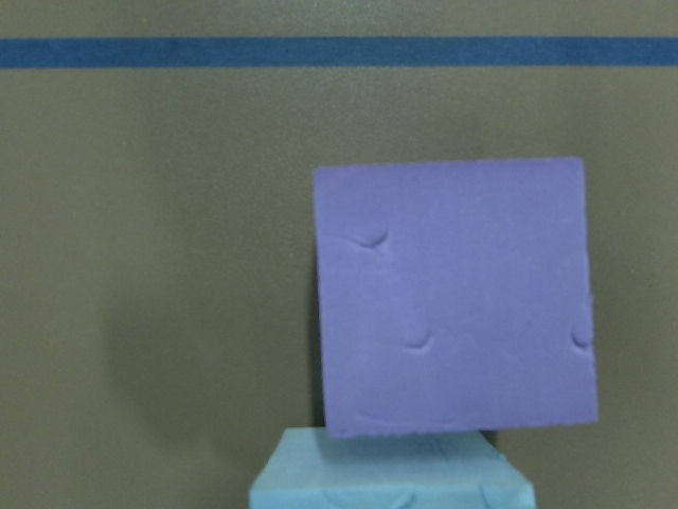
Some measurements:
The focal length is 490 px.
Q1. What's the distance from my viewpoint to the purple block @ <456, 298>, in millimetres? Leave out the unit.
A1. 108

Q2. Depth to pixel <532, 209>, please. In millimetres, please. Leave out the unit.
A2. 109

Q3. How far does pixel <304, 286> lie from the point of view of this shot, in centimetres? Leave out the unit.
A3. 16.8

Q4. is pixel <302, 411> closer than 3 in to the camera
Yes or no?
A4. no

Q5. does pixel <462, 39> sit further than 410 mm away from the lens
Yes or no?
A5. no

